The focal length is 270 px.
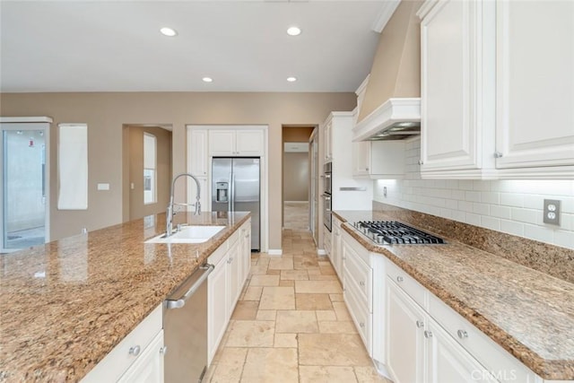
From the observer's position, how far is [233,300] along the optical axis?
7.79 feet

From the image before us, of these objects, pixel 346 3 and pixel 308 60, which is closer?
pixel 346 3

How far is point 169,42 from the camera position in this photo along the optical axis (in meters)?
3.03

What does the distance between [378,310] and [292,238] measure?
4237 millimetres

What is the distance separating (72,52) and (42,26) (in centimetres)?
57

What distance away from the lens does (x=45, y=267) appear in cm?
118

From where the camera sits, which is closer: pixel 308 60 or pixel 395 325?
pixel 395 325

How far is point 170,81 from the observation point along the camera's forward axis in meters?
4.18

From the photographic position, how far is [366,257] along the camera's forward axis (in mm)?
1825

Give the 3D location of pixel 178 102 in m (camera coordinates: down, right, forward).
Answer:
(-1.56, -1.90, 4.66)

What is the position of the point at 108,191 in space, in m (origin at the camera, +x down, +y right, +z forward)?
(0.00, -3.18, 4.73)

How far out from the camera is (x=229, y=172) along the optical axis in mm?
4723

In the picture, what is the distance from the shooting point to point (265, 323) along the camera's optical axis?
7.85 feet

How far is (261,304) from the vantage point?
9.03 ft

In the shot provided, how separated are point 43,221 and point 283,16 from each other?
17.6ft

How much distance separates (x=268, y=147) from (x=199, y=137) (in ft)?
4.15

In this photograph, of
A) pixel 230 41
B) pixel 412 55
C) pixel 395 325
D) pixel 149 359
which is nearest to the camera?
pixel 149 359

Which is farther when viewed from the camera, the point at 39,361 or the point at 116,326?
the point at 116,326

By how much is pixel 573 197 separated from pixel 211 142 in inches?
180

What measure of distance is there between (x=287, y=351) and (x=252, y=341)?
31 centimetres

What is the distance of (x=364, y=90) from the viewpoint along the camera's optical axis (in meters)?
2.89

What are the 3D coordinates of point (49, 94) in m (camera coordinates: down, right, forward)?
(-1.70, -4.17, 4.66)

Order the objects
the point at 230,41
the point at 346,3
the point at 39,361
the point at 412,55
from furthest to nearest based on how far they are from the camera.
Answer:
1. the point at 230,41
2. the point at 346,3
3. the point at 412,55
4. the point at 39,361
